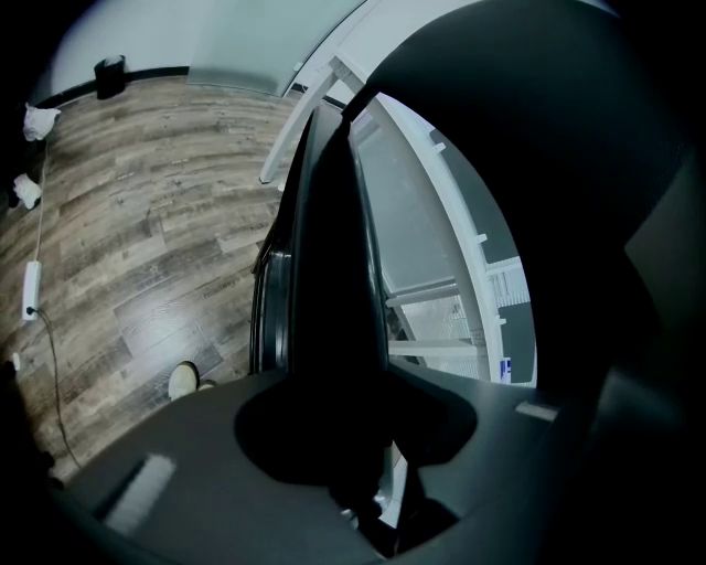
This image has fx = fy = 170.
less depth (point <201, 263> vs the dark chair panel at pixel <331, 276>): The dark chair panel at pixel <331, 276>.
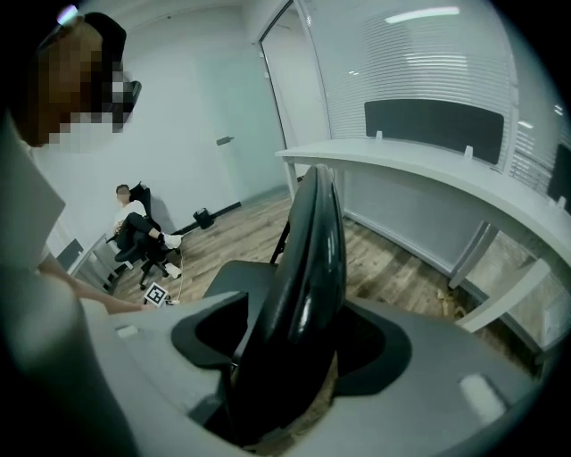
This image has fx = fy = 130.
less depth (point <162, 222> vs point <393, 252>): Point <393, 252>.
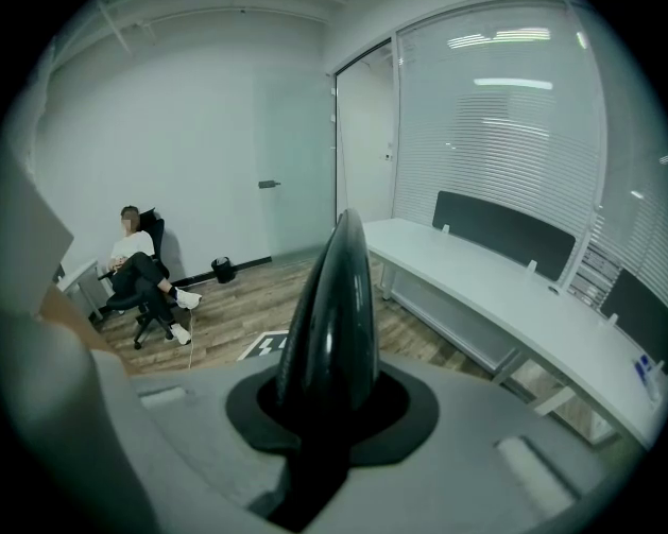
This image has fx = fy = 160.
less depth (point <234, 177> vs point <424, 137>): Point <424, 137>.
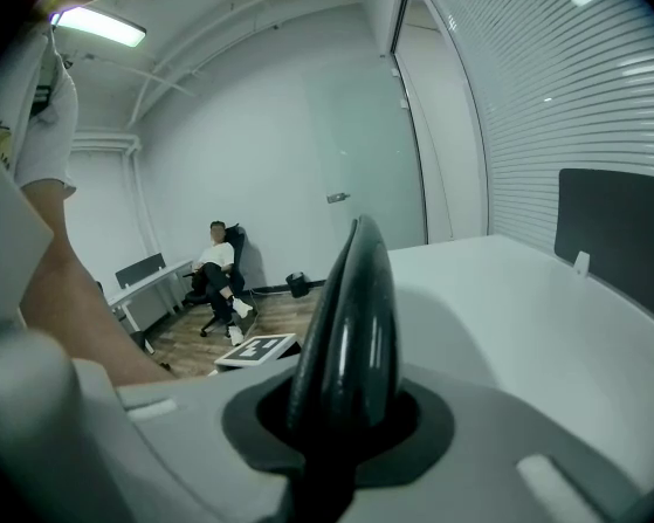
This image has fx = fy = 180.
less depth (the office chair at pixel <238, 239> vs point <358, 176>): Point <358, 176>.
